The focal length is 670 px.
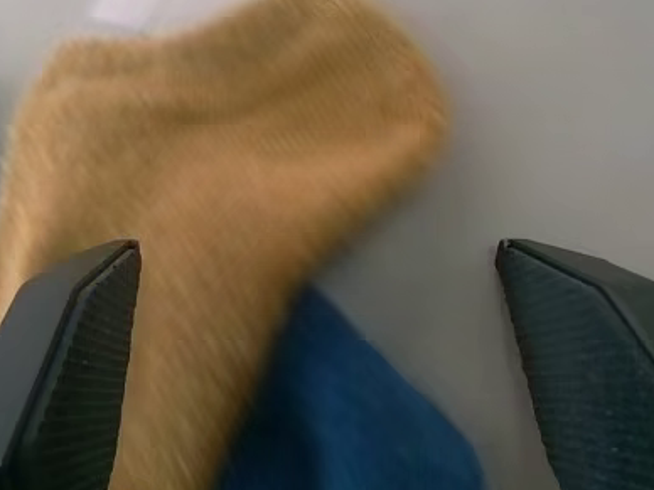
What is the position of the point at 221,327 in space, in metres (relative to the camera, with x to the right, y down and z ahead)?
(-0.016, 0.012, 0.099)

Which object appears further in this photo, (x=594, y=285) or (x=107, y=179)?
(x=107, y=179)

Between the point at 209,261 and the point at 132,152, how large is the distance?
3.2 centimetres

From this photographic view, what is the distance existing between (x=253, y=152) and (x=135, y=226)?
0.025m

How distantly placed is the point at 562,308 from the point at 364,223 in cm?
3.6

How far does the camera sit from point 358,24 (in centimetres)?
12.6

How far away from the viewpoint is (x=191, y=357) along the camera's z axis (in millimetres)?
97

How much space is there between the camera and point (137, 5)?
0.580ft

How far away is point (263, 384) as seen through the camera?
10.0 cm

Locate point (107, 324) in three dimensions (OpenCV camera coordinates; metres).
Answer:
(-0.027, 0.010, 0.081)

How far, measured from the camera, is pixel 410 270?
111 millimetres

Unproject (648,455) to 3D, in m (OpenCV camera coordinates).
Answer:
(0.032, 0.021, 0.071)

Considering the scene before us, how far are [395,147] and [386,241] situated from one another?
0.016 meters

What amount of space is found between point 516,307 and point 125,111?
3.10 inches

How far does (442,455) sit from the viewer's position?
93mm

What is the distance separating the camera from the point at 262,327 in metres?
0.101

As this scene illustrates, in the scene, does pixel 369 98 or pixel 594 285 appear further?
pixel 369 98

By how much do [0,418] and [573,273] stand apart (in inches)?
2.68

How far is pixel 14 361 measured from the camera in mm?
64

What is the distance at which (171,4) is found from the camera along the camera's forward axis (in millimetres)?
169

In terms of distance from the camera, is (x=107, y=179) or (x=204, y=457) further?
(x=107, y=179)
